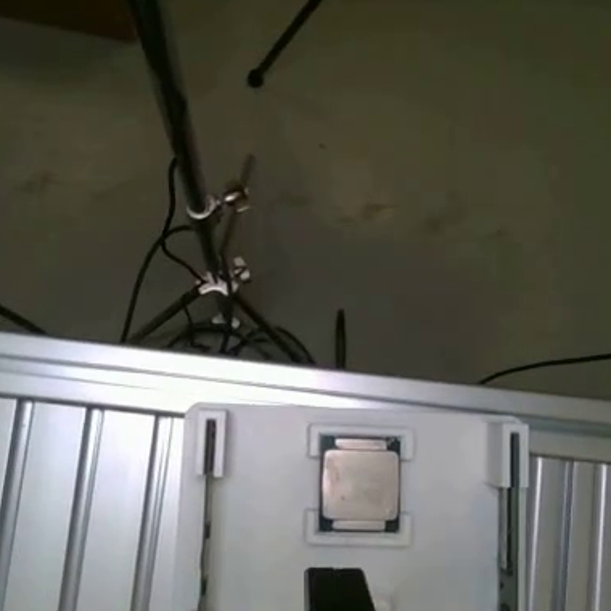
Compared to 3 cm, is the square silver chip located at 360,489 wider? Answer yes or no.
Yes
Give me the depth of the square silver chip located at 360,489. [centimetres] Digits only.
34.4
